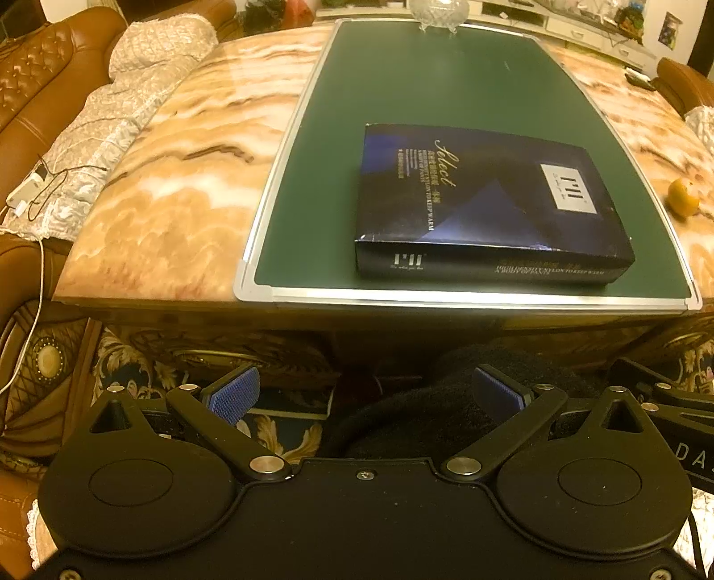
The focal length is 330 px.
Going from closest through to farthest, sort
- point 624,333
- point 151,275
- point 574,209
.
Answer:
point 574,209
point 151,275
point 624,333

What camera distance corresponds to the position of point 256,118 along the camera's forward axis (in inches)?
18.82

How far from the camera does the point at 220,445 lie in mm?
65

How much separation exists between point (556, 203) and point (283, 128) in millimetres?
389

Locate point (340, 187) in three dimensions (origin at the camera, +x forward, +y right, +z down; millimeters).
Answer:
(370, -27, -116)

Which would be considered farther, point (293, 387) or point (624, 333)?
point (293, 387)

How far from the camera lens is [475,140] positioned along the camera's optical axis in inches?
12.41

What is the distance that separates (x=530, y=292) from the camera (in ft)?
0.960

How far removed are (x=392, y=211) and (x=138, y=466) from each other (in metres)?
0.252

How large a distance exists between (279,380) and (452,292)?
47.9 centimetres

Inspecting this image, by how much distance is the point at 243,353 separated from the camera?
20.52 inches

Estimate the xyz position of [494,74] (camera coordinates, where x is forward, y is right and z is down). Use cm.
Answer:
(51.5, 25.1, -41.3)

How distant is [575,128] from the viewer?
43.4cm

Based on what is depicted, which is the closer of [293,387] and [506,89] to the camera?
[506,89]

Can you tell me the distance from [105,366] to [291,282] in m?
0.851

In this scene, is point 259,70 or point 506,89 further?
point 259,70

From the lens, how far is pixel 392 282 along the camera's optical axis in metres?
0.306

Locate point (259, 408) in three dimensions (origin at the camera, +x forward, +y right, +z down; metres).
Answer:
(0.703, -0.239, 0.276)

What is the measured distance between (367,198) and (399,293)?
89 mm

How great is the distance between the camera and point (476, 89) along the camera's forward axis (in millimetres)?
480

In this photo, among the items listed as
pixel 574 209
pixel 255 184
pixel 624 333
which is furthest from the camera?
pixel 624 333

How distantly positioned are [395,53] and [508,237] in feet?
1.761

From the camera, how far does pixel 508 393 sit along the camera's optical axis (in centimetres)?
10.1
